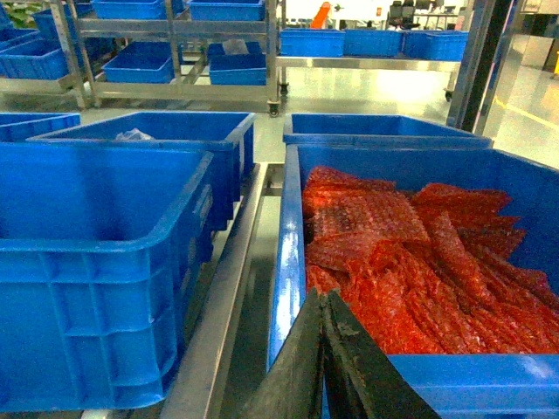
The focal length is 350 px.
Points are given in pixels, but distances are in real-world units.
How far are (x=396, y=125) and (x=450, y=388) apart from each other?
92.9cm

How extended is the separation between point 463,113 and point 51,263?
85.7cm

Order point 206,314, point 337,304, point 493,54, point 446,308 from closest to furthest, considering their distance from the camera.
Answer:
1. point 337,304
2. point 446,308
3. point 206,314
4. point 493,54

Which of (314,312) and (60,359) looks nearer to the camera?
(314,312)

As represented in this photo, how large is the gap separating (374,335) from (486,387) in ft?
0.365

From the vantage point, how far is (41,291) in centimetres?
24.3

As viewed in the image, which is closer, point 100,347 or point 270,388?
point 270,388

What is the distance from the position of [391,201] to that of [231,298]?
256mm

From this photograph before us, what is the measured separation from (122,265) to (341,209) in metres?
0.309

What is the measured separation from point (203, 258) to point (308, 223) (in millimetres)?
153

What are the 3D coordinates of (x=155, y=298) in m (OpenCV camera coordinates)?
(-0.100, 0.063, 0.268)

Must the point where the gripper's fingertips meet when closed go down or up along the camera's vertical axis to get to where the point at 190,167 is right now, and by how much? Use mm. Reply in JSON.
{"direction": "up", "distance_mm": 97}

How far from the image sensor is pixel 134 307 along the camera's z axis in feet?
0.850

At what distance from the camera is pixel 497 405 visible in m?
0.143

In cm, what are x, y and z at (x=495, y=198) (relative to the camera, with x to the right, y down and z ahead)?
(30.6, -2.5, 50.5)

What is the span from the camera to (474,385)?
0.142 metres

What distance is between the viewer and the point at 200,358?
0.329m

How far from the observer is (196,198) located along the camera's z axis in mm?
375

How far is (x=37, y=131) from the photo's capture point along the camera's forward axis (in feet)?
2.703

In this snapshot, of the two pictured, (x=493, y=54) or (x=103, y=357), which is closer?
(x=103, y=357)

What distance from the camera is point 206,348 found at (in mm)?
340

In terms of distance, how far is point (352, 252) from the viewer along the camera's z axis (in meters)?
0.374

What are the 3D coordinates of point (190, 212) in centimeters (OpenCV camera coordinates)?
(-9.3, -0.3, 34.3)

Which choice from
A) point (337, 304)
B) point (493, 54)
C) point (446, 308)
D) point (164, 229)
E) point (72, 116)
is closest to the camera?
point (337, 304)

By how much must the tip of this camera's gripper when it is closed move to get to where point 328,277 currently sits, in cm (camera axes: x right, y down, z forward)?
(2.9, 3.1, 20.6)

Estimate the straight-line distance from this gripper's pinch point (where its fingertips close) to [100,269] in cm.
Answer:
19.7

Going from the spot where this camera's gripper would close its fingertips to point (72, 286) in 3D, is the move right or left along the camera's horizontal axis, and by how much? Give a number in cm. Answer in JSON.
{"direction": "left", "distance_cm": 15.9}
